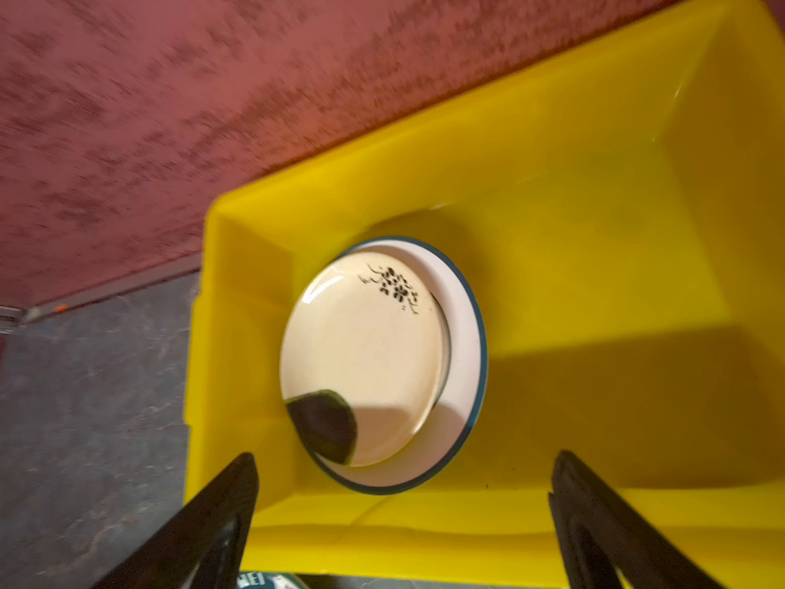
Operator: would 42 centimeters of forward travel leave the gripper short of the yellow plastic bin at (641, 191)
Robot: no
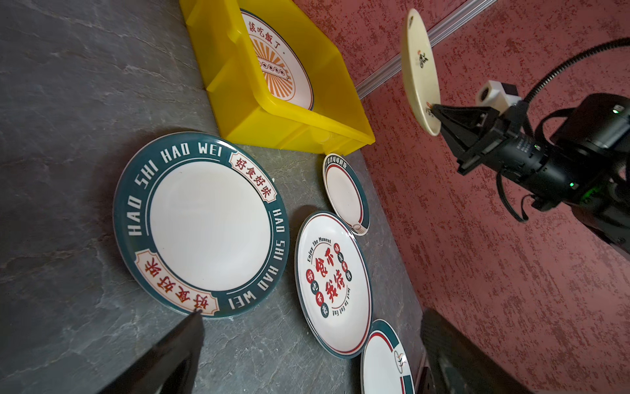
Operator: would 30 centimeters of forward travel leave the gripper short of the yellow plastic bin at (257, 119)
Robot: no
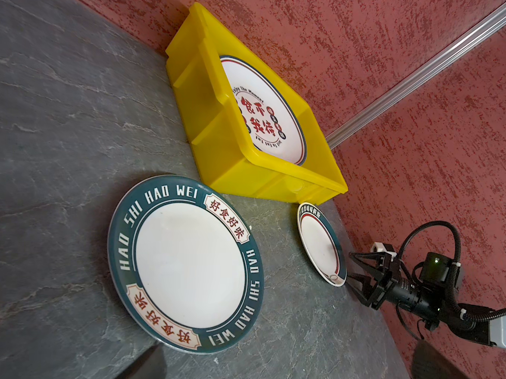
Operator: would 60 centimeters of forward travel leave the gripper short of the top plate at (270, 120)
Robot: no
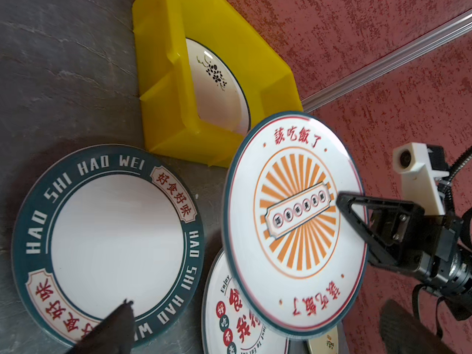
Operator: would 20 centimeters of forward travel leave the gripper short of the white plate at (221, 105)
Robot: yes
